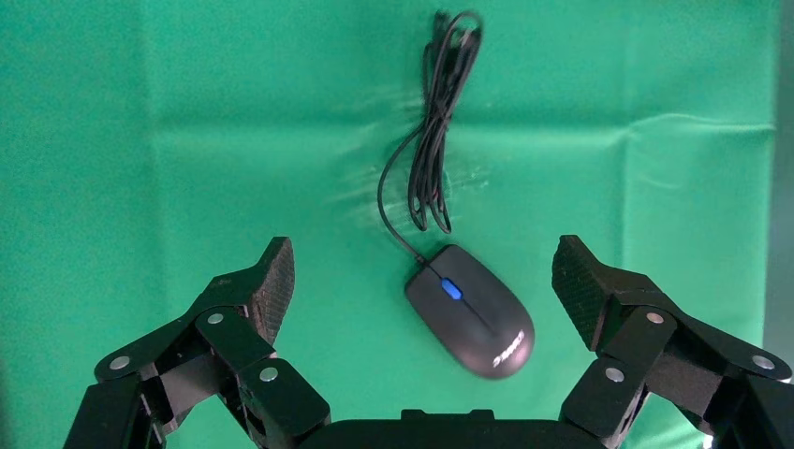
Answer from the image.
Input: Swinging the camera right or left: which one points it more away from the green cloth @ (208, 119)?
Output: right
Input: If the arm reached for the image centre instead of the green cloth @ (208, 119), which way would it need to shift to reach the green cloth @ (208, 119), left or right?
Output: left
